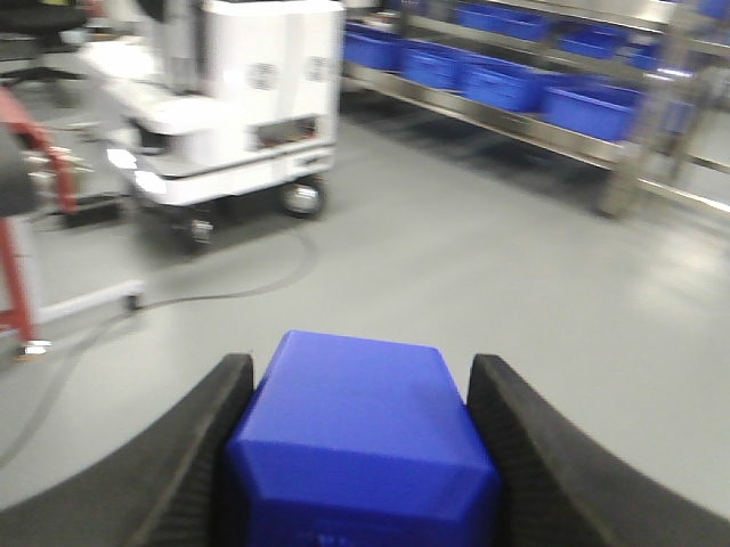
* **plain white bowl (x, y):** Plain white bowl not visible
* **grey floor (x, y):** 479,262
